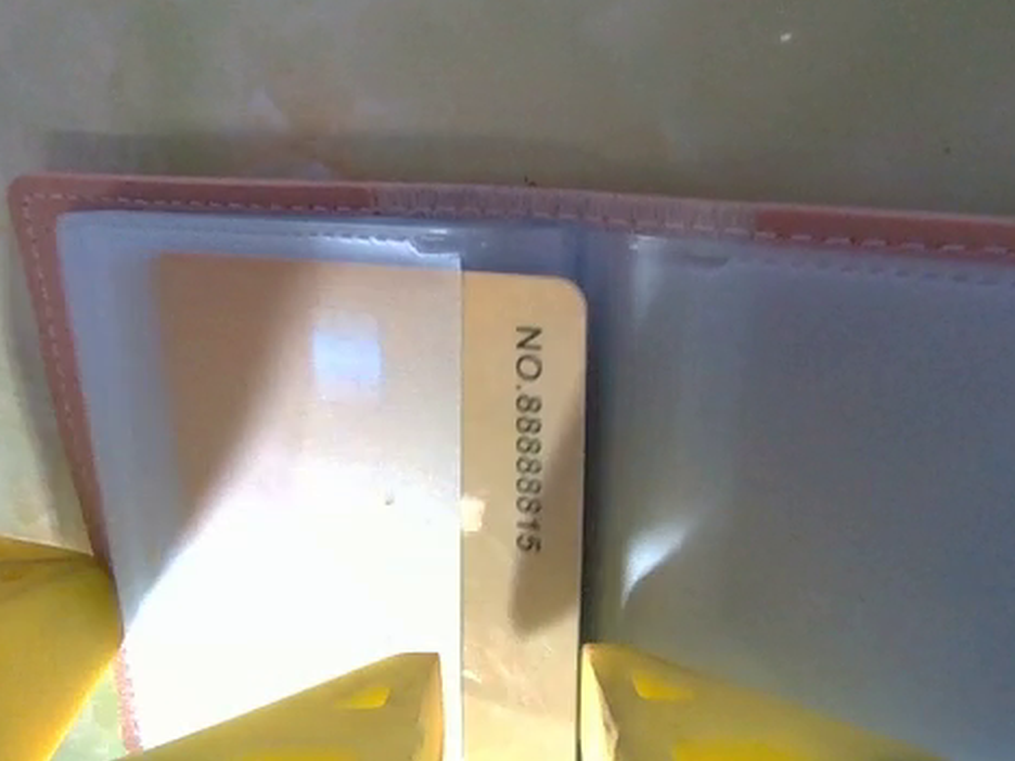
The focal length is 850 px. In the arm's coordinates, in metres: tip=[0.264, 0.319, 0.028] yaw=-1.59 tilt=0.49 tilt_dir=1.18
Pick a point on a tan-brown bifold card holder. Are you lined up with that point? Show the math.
Tan-brown bifold card holder: at (844, 460)
Where the gripper would land: (550, 639)
Gap right in the image: about 0.031 m
Gap up in the image: about 0.026 m
Image right, in the arm's axes = (cos(yaw), sin(yaw)) = (cos(-1.59), sin(-1.59)) = (-0.019, -1.000)
Image up, in the arm's axes = (-sin(yaw), cos(yaw)) = (1.000, -0.019)
Move = gap right * image right + gap up * image up = 0.031 * (-0.019, -1.000) + 0.026 * (1.000, -0.019) = (0.025, -0.031) m
New position = tip + move = (0.264, 0.319) + (0.025, -0.031) = (0.289, 0.288) m
Distance to move = sqrt(0.025^2 + (-0.031)^2) = 0.040 m
Lined up (within 0.02 m)? 0.040 >= 0.02, so no
